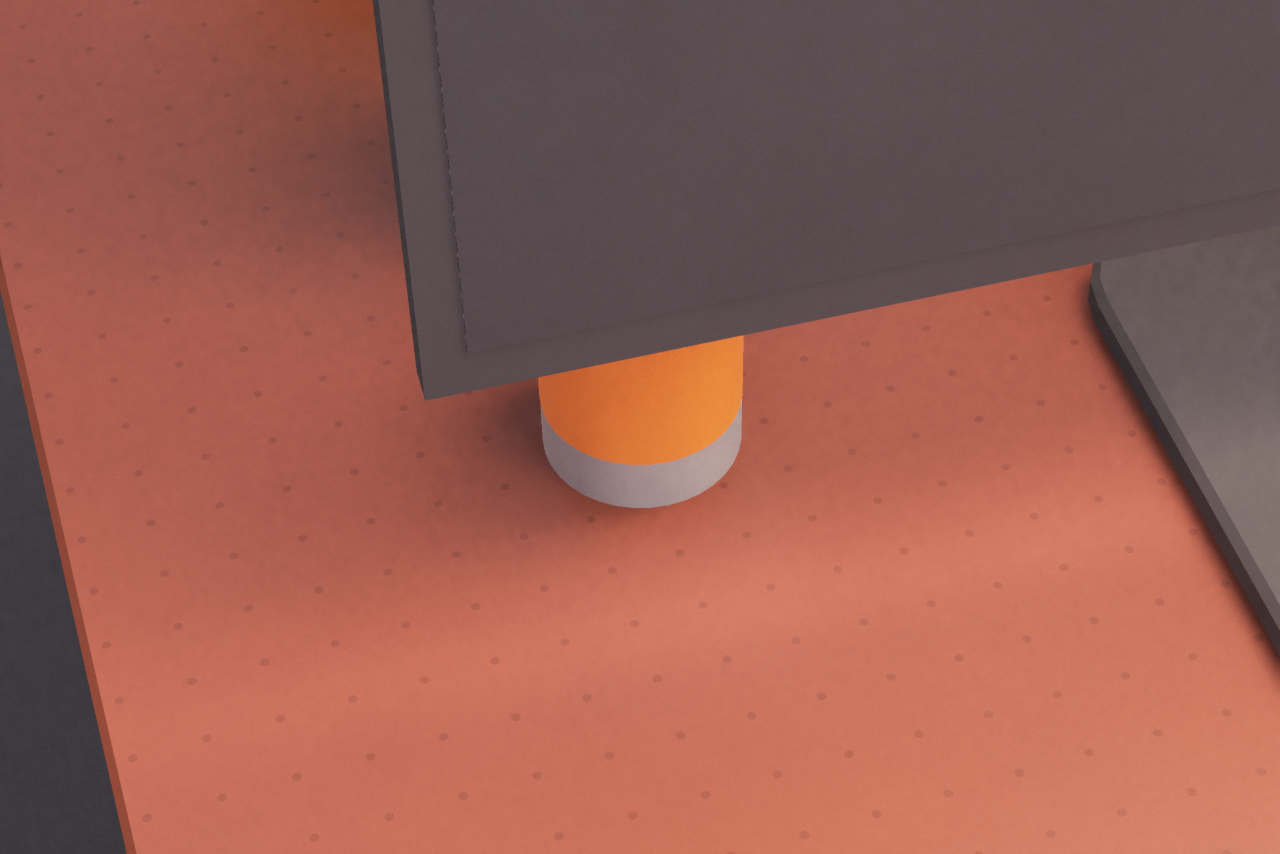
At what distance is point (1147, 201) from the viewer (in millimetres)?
504

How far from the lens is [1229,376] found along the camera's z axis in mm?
602

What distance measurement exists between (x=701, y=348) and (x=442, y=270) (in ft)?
0.340

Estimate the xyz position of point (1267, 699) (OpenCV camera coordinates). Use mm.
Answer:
(135, 59, 551)

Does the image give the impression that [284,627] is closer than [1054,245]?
No

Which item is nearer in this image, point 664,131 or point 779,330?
point 664,131

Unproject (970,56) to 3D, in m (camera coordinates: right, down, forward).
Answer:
(0.060, -0.067, 0.464)

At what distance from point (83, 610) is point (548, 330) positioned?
151 millimetres

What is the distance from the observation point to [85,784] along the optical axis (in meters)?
1.317

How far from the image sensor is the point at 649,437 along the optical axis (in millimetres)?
573

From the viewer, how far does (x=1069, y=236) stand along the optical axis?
507 millimetres

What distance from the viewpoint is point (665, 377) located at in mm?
560

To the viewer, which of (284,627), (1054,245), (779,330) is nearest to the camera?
(1054,245)

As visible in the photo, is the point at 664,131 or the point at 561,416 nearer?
the point at 664,131

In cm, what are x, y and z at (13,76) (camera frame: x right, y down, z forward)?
(-17.2, -9.6, 70.1)

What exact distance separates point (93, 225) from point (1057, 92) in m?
0.286

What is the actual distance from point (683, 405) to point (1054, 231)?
0.103 meters

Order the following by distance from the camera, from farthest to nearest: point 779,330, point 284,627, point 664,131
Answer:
point 779,330 > point 284,627 > point 664,131

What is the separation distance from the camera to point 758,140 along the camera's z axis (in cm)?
46.5

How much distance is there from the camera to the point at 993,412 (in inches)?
24.00

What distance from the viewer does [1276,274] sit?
0.625 metres

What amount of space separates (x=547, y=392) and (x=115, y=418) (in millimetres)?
110

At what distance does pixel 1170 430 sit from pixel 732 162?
0.172 meters
